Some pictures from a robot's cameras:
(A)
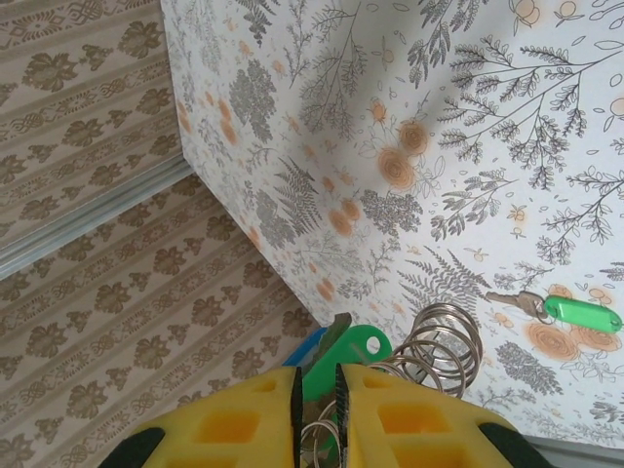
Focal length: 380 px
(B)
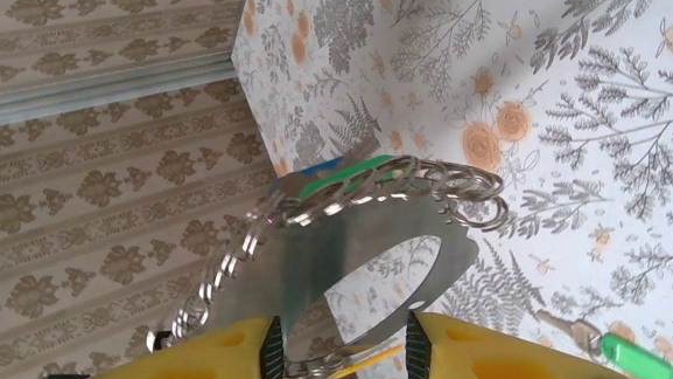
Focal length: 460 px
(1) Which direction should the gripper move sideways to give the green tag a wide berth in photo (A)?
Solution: Left.
